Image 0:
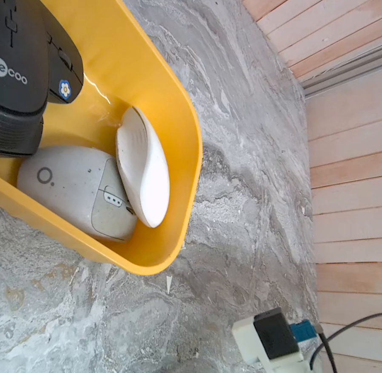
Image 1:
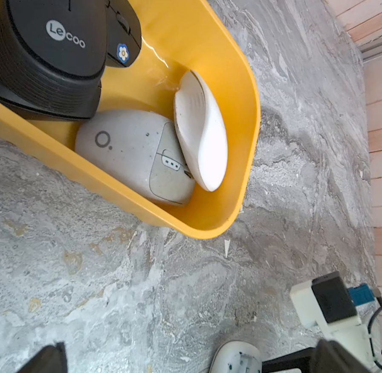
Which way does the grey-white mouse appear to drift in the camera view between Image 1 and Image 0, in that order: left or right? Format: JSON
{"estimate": "left"}

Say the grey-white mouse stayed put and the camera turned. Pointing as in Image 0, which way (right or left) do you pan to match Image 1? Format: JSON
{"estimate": "left"}

